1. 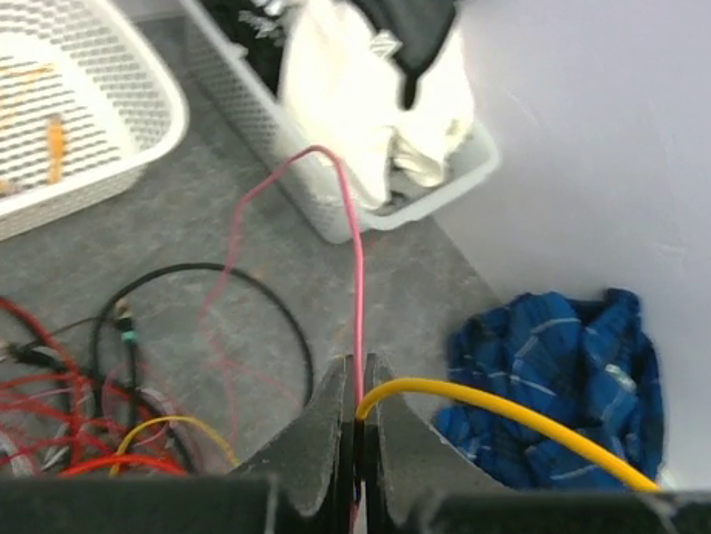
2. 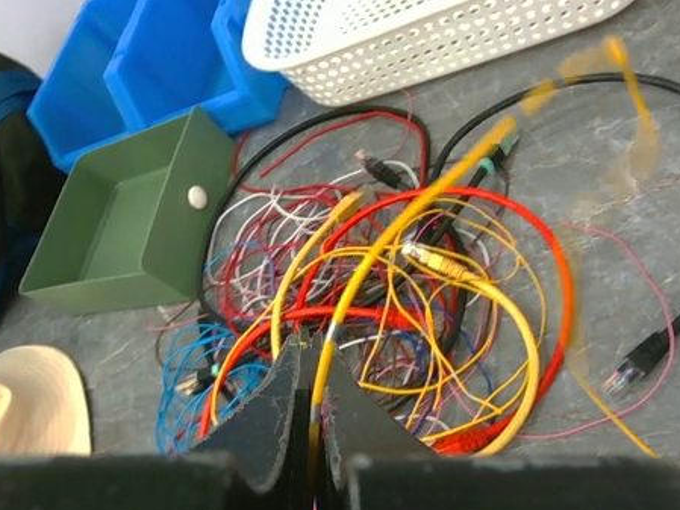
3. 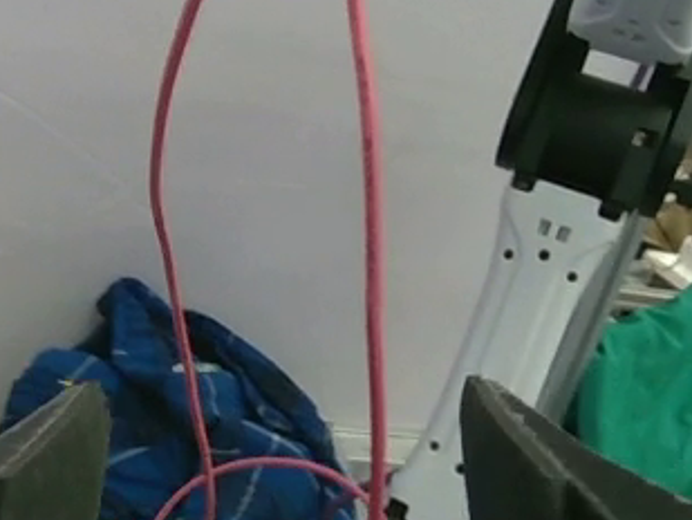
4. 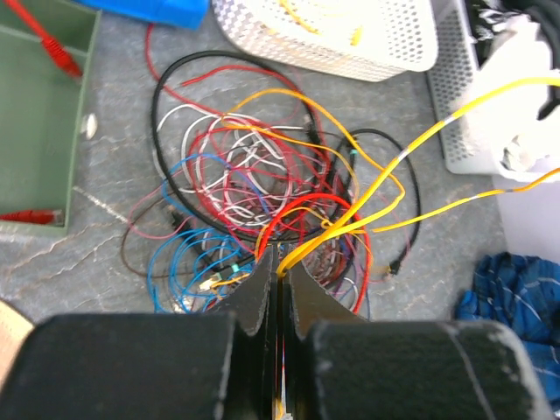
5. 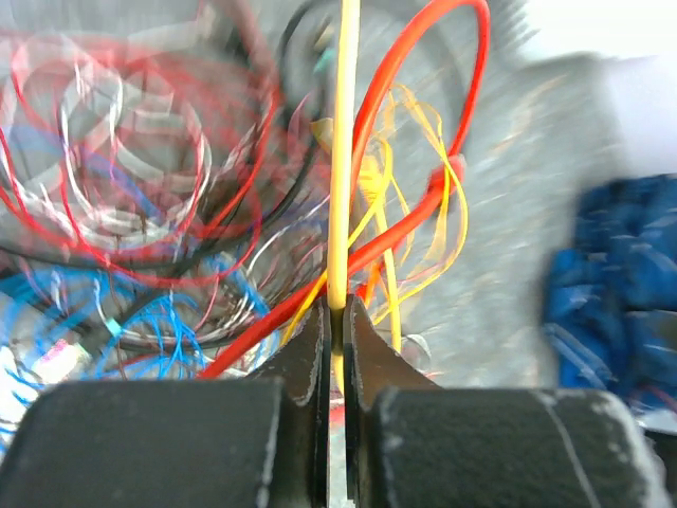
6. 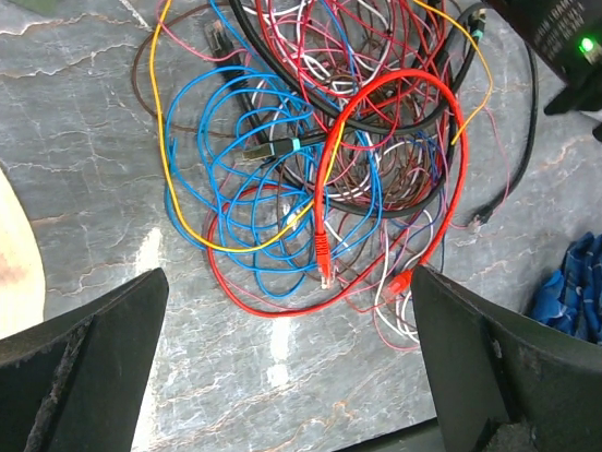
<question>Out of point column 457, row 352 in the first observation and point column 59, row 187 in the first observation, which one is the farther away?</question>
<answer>Point column 457, row 352 in the first observation is further away.</answer>
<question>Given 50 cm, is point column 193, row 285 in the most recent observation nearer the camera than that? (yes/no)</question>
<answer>Yes</answer>
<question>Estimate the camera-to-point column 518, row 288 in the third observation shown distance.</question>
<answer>Maybe 46.5 cm.</answer>
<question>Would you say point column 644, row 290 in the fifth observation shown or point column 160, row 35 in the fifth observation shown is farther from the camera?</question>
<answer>Point column 644, row 290 in the fifth observation shown is more distant.</answer>
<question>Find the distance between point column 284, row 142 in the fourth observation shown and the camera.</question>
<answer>43.2 cm or so.</answer>
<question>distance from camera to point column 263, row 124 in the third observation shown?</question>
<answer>That's 69.2 cm.</answer>
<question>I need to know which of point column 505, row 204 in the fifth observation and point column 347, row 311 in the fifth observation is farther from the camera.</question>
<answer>Point column 505, row 204 in the fifth observation lies farther out.</answer>
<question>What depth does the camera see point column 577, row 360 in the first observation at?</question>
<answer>Point column 577, row 360 in the first observation sits about 63.4 cm away.</answer>
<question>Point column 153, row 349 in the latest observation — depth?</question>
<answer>Depth: 13.4 cm.</answer>
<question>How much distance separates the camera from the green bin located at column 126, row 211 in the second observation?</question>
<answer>66.8 cm, roughly.</answer>
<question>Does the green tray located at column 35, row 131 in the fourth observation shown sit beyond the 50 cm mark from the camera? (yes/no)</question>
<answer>No</answer>
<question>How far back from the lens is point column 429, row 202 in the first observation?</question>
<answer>Approximately 62.6 cm.</answer>
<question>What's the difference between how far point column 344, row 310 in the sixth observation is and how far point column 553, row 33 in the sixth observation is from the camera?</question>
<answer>Estimated 16.2 cm.</answer>
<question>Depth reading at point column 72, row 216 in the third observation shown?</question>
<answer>That's 68.1 cm.</answer>
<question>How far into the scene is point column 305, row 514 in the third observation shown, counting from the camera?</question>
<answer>That's 58.7 cm.</answer>
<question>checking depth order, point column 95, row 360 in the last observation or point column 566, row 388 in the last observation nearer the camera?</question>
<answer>Point column 566, row 388 in the last observation sits closer.</answer>
